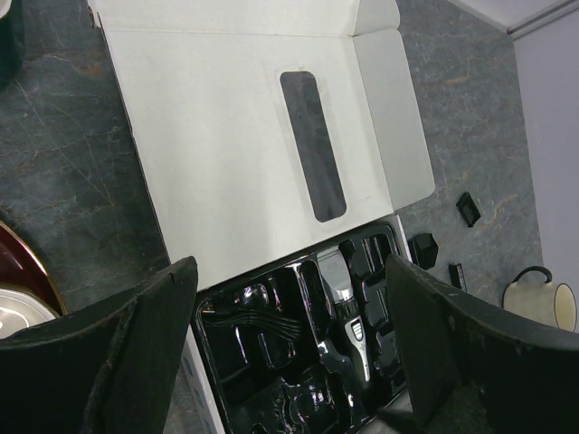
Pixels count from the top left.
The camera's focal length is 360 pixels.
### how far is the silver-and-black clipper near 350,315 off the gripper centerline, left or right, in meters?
Best guess: 0.061 m to the right.

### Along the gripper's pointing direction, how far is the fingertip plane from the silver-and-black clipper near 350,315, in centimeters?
That'd be 8.1 cm.

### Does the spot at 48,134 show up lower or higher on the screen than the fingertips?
The spot at 48,134 is higher in the frame.

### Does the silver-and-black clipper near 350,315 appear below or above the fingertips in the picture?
In the picture, the silver-and-black clipper near 350,315 is below the fingertips.

